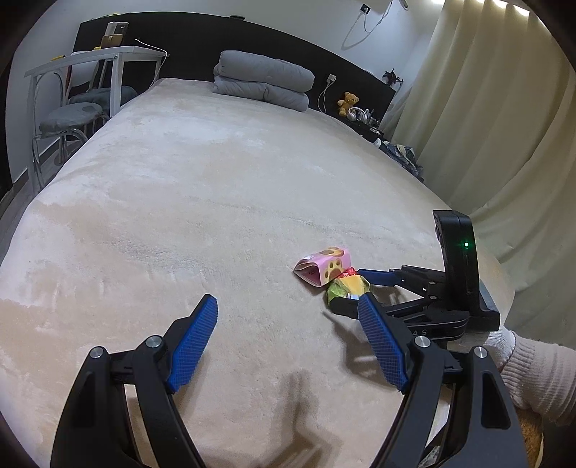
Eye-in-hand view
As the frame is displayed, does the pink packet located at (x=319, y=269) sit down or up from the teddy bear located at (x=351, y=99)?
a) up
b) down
b
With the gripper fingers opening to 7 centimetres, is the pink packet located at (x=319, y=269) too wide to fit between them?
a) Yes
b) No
b
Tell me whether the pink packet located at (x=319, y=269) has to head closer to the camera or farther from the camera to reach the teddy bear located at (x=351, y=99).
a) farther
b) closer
a
